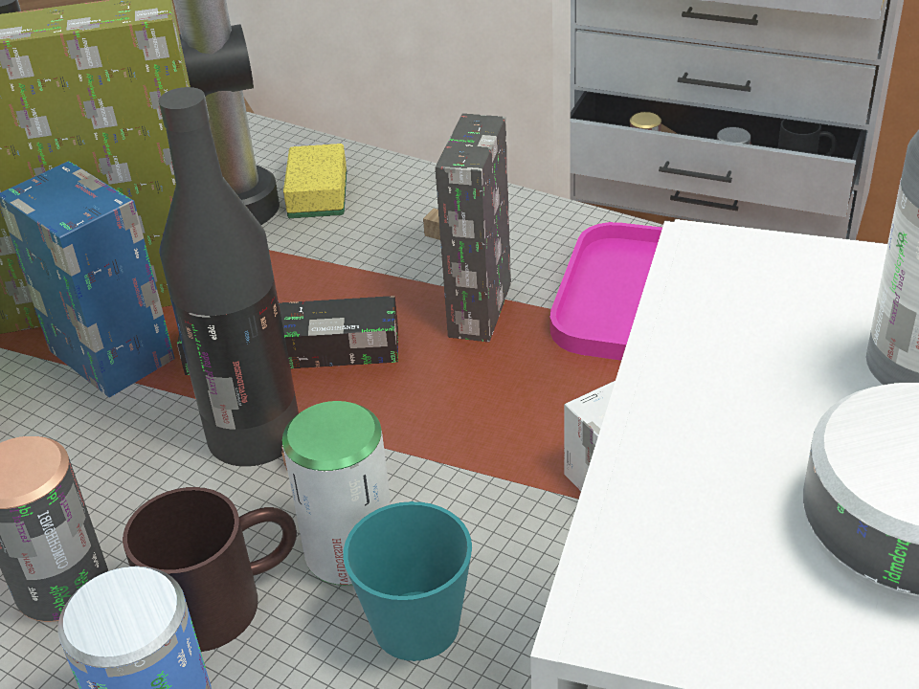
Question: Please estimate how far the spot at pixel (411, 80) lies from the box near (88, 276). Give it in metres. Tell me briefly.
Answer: About 1.415 m, straight-line.

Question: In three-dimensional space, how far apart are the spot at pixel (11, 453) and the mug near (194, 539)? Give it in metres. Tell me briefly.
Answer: It's about 0.138 m.

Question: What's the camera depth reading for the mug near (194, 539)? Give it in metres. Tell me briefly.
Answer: About 0.873 m from the camera.

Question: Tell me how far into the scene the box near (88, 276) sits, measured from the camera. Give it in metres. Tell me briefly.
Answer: Depth: 0.976 m.

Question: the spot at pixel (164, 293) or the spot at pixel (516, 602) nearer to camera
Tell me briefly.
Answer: The spot at pixel (516, 602) is closer to the camera.

